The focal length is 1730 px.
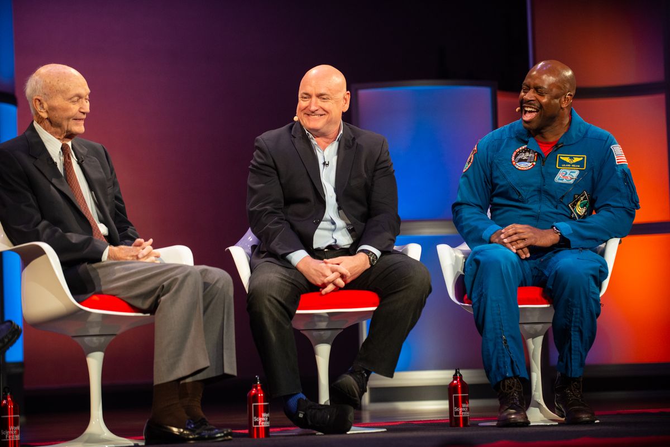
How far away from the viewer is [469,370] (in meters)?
9.93

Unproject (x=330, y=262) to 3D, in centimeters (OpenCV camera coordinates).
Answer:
(-2, 15, 696)

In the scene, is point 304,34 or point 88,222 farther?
point 304,34

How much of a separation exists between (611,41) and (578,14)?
0.83ft

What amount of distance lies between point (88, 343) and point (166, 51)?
21.3 ft

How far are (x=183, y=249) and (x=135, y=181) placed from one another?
219 inches

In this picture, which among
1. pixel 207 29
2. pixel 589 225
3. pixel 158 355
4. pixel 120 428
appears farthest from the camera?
pixel 207 29

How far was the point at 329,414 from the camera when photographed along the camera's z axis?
6375 mm

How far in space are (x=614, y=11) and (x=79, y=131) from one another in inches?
177

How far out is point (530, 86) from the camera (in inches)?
303

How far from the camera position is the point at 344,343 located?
13164 millimetres

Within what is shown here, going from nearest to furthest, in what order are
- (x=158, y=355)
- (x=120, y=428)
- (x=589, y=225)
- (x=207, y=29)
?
(x=158, y=355)
(x=589, y=225)
(x=120, y=428)
(x=207, y=29)

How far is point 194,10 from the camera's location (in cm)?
1309

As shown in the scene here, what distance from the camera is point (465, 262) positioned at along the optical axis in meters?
7.29

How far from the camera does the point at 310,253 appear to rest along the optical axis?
7.33 metres

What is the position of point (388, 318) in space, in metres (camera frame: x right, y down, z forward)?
(0.21, 0.37, 6.73)

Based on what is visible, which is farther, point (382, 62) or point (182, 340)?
point (382, 62)

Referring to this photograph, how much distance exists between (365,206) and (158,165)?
5598mm

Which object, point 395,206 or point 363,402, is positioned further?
point 363,402

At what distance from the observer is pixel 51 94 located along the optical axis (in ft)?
22.7

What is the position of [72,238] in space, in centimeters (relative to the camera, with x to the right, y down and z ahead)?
(-99, 5, 655)

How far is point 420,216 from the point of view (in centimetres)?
985

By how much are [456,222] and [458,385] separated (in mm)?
1186
